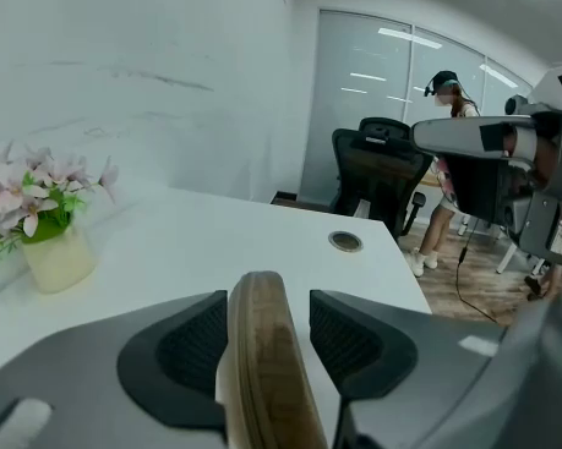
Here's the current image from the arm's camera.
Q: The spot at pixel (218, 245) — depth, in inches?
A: 12 in
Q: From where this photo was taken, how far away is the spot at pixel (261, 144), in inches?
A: 50 in
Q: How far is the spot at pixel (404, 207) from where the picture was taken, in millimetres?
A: 928 mm
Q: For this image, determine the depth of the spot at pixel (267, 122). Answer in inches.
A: 51 in
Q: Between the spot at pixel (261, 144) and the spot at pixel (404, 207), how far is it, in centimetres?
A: 102 cm
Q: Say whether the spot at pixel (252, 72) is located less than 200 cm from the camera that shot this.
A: yes
